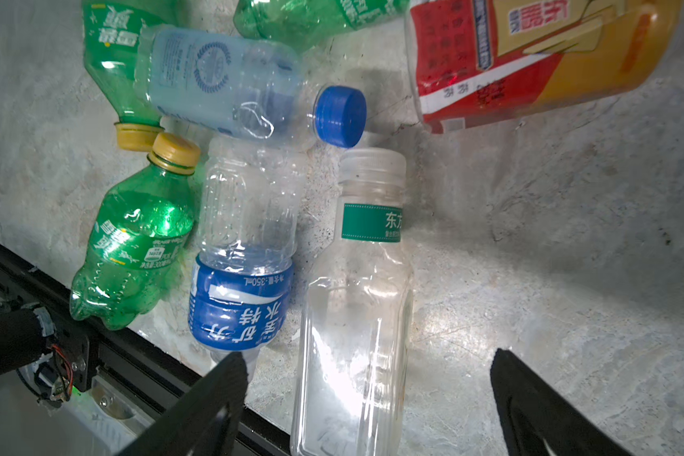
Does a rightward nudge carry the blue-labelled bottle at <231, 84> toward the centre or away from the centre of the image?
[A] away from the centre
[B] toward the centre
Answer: B
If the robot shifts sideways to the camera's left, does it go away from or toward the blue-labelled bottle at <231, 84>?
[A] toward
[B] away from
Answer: A
